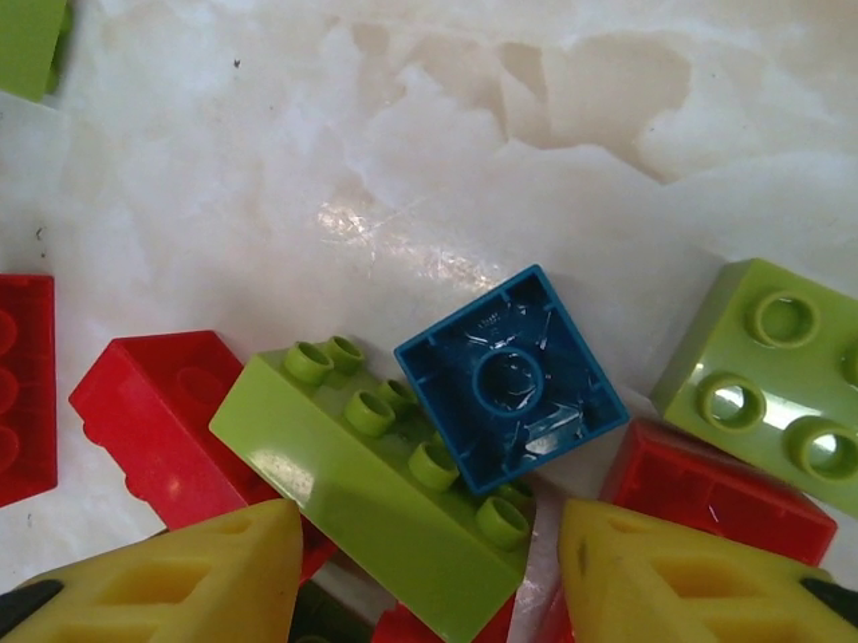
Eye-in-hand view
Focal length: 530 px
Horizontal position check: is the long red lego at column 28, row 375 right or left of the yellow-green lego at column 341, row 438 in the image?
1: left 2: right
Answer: 1
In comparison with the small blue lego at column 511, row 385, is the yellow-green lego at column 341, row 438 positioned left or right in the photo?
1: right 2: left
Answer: 2
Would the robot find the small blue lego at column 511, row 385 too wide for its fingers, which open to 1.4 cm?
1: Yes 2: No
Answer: 1
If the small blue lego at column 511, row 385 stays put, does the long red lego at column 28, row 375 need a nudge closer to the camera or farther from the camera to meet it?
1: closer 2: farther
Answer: 1
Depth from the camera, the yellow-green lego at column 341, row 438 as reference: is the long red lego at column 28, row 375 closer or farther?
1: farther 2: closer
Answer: 1
